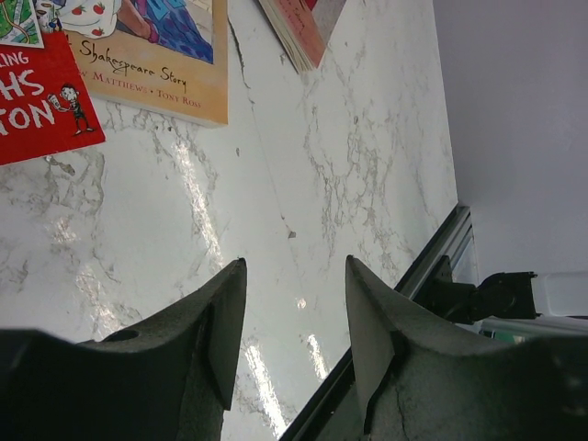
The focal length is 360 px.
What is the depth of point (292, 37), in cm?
29.5
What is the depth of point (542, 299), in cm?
46.4
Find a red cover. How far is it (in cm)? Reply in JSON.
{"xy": [48, 115], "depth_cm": 15.3}
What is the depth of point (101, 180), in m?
0.194
